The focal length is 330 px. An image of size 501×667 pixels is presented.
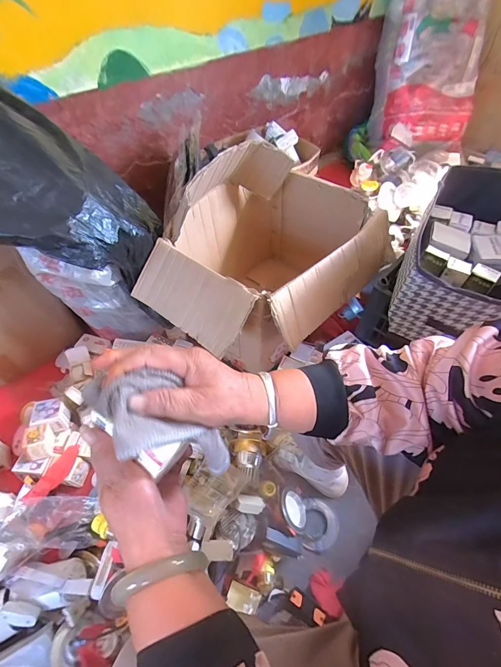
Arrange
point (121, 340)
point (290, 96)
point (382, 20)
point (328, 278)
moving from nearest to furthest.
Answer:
point (328, 278) < point (121, 340) < point (290, 96) < point (382, 20)

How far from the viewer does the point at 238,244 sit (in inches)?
46.04

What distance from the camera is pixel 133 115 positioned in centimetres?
109.1

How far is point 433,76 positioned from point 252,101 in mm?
858

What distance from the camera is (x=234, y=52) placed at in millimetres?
1240

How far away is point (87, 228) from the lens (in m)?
0.624

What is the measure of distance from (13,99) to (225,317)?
2.059 ft

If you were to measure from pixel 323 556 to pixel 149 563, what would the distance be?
22.82 inches

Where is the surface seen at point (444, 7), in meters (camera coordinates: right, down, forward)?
(0.872, -1.468, 1.507)

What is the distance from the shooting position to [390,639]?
11.59 inches

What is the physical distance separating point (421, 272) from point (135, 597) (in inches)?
23.49

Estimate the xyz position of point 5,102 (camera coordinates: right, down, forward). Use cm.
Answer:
(-49.2, -46.6, 67.4)

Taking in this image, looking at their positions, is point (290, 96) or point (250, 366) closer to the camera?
point (250, 366)

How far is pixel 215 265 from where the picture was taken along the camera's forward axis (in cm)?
111.5

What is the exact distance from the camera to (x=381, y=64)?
5.435 ft

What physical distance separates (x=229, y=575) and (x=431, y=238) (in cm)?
87.0

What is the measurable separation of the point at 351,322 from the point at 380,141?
1.141 metres

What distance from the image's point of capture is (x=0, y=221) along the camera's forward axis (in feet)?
1.848

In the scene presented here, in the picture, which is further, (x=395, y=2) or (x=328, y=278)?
(x=395, y=2)

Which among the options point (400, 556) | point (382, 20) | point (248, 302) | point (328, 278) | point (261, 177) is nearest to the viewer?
point (400, 556)

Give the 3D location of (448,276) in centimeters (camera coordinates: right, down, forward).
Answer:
(44.8, -12.9, 75.6)

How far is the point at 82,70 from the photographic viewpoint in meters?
0.932

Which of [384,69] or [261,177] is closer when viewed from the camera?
[261,177]
